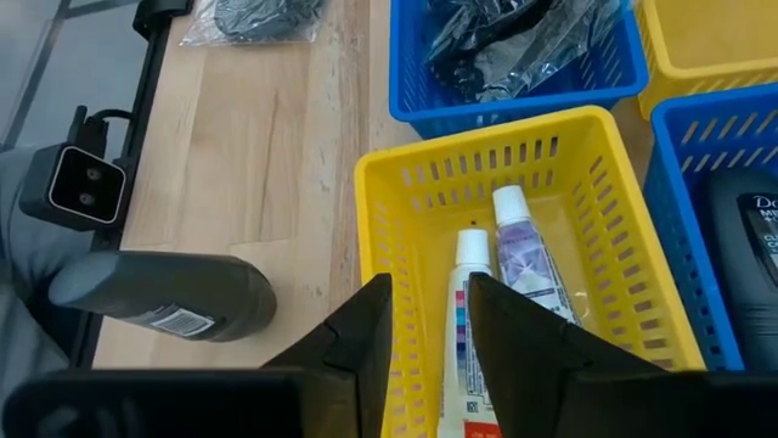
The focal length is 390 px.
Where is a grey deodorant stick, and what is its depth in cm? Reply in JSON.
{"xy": [198, 297], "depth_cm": 16.6}
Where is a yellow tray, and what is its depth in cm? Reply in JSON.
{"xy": [428, 181], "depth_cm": 19.6}
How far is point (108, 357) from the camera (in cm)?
24.8
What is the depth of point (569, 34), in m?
0.186
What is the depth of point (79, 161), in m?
0.254
